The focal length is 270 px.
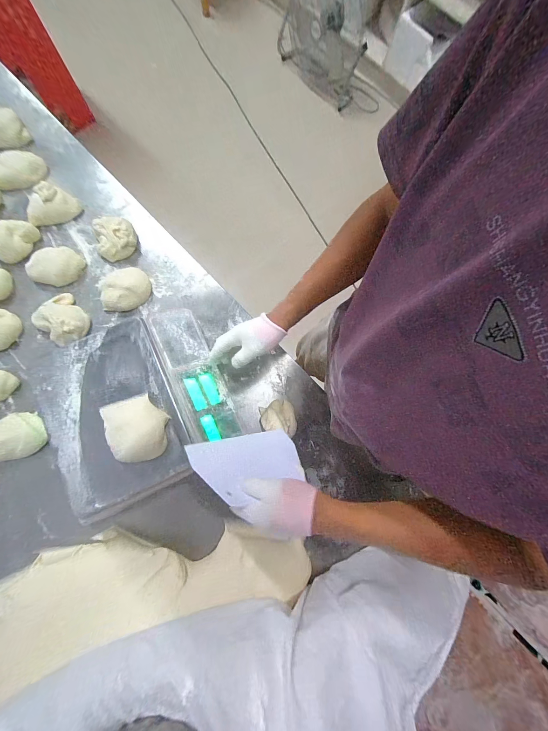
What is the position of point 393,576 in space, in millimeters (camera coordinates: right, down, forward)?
(233, 409, 523)

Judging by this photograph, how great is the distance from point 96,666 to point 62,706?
0.061m

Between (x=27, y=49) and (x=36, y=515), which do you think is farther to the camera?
(x=27, y=49)

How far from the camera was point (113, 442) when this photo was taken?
463 millimetres

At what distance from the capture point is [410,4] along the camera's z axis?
1.477 metres

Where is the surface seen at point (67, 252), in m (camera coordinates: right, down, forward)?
(-0.506, -0.277, 0.660)

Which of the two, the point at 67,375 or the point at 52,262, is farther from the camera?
the point at 52,262

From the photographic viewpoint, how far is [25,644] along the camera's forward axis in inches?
18.81

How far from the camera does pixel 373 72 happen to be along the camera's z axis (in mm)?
1641

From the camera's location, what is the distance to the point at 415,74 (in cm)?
167.0

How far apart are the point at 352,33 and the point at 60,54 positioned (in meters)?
1.849

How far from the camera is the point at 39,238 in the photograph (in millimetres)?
683

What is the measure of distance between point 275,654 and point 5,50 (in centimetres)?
306.5

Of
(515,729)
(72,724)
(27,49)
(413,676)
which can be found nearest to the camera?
(72,724)

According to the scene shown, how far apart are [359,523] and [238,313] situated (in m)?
0.496

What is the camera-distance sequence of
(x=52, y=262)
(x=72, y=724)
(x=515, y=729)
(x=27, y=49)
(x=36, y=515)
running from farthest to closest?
(x=27, y=49), (x=515, y=729), (x=52, y=262), (x=36, y=515), (x=72, y=724)

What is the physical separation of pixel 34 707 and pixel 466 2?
3.128 m

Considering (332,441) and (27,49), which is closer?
(332,441)

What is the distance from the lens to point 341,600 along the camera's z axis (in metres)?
0.486

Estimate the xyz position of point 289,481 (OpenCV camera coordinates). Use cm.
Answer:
(2.2, 16.6, 38.4)

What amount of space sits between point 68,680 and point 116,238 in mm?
835

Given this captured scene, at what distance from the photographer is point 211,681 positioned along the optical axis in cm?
39.6

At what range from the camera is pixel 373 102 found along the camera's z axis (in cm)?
172.6
